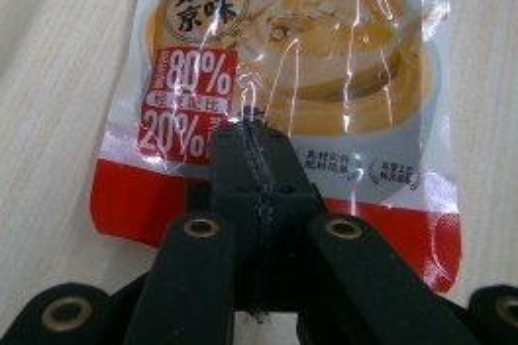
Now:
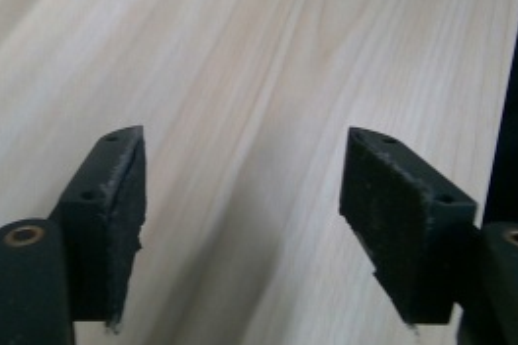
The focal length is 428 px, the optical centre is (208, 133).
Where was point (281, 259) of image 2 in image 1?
out of view
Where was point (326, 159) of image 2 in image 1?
out of view
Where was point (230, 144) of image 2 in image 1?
out of view
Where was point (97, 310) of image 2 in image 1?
on the gripper
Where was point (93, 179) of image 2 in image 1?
on the gripper
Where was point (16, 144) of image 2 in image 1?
out of view
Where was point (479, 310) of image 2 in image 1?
on the gripper
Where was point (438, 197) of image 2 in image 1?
on the gripper
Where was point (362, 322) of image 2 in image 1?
out of view
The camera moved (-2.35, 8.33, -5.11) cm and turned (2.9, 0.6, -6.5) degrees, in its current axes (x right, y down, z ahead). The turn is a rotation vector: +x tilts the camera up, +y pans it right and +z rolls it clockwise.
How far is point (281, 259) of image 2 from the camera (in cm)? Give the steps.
Same point in image 1: out of view, so can't triangulate
Depth ≈ 12.9 cm
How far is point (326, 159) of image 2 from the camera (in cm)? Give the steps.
Same point in image 1: out of view, so can't triangulate
Depth ≈ 14.1 cm
